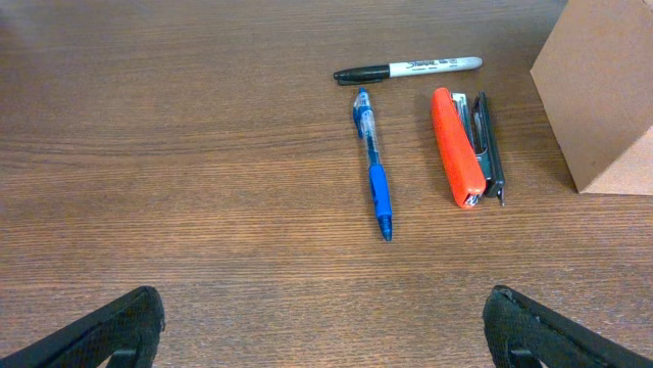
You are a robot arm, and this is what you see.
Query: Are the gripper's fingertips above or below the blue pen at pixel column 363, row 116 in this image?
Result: In the image, the gripper's fingertips are below the blue pen at pixel column 363, row 116.
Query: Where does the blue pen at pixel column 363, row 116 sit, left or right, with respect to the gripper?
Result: For the blue pen at pixel column 363, row 116, it's right.
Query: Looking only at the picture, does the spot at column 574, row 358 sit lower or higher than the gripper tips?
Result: In the picture, the spot at column 574, row 358 appears lower than the gripper tips.
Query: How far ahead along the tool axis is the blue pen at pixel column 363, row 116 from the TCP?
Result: I'd say 0.198 metres.
